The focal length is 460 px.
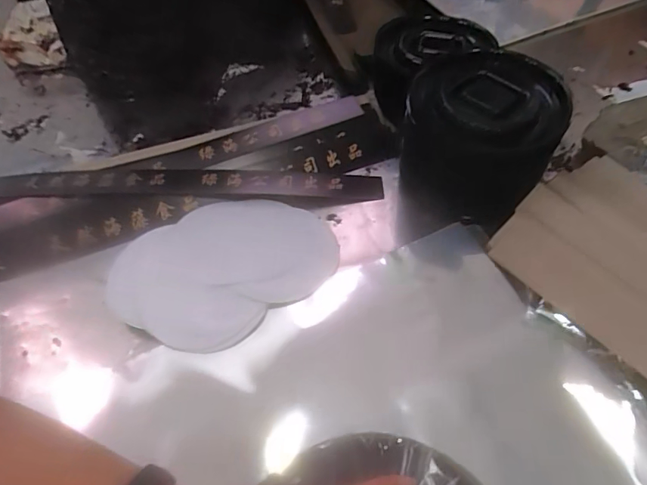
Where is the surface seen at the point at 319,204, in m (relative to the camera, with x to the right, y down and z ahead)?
(-0.005, -0.046, 0.536)

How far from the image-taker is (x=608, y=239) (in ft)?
1.340

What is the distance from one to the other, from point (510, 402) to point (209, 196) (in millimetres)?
382

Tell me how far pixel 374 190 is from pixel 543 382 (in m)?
0.269

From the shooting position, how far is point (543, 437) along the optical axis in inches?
15.46

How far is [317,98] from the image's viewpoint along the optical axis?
2.166ft

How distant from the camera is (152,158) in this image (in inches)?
21.91

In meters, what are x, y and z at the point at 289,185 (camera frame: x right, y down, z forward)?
(-0.041, -0.069, 0.546)

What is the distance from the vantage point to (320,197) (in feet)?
1.770

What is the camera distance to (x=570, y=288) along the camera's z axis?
0.421 meters

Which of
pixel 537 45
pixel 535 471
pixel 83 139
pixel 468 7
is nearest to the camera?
pixel 535 471

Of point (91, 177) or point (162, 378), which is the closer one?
point (162, 378)

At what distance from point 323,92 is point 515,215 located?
343 mm

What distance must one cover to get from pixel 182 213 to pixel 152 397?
0.667 ft

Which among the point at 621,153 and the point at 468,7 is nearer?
the point at 621,153

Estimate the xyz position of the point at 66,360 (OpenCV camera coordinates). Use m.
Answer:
(-0.250, 0.114, 0.449)

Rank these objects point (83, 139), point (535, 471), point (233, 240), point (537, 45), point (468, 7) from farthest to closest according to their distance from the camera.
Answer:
point (468, 7) → point (537, 45) → point (83, 139) → point (233, 240) → point (535, 471)

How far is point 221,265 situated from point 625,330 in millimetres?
377

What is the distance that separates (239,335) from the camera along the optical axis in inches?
17.54

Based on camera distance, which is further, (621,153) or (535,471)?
(621,153)

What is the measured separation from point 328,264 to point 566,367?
0.784ft

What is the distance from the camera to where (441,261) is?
474 mm

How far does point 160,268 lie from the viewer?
1.576 feet
